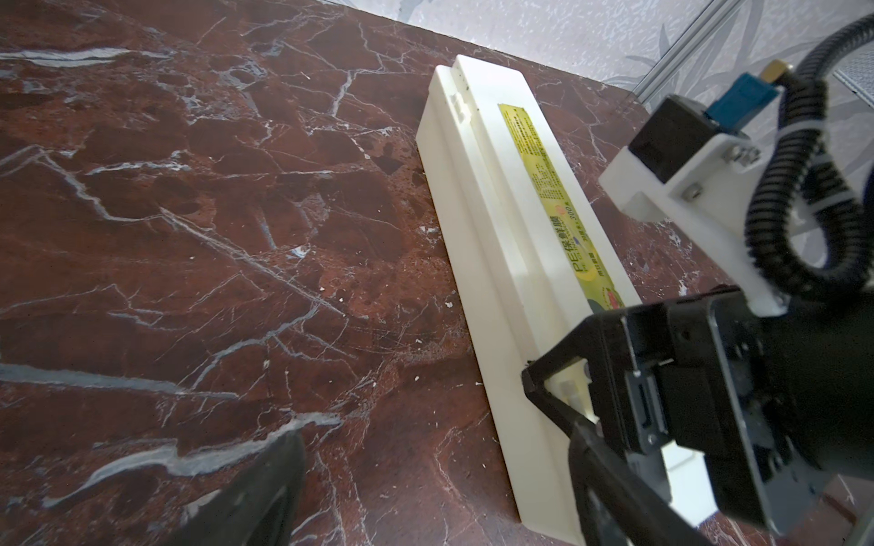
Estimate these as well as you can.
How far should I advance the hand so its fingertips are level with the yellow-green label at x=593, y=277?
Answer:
Close to 11.5 cm.
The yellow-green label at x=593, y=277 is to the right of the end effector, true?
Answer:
yes
